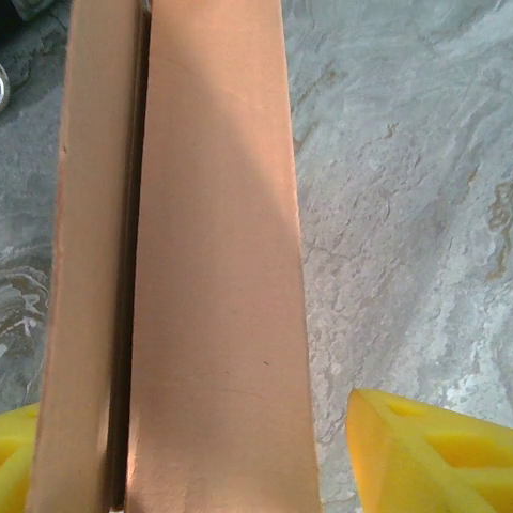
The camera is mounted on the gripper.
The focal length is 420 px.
how far should the hand go to the side and up or down to be in front of the box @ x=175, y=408
I need it in cm.
left 0.8, up 1.6
